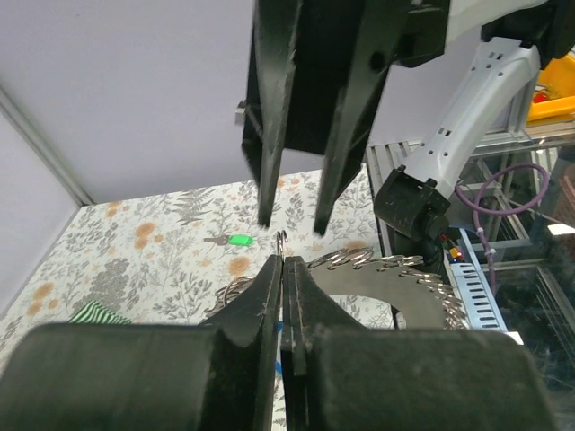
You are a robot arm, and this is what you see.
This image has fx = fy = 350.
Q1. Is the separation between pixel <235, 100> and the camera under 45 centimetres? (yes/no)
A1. No.

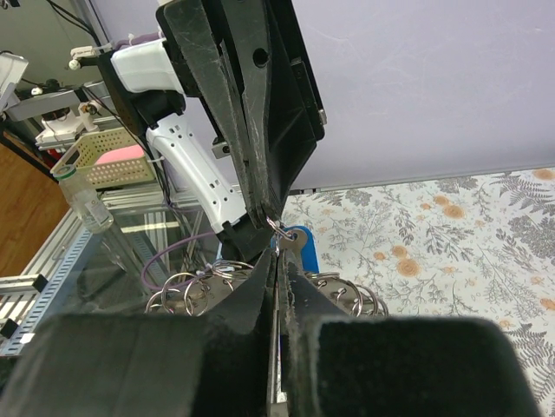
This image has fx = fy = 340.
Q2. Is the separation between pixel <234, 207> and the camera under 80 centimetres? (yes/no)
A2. Yes.

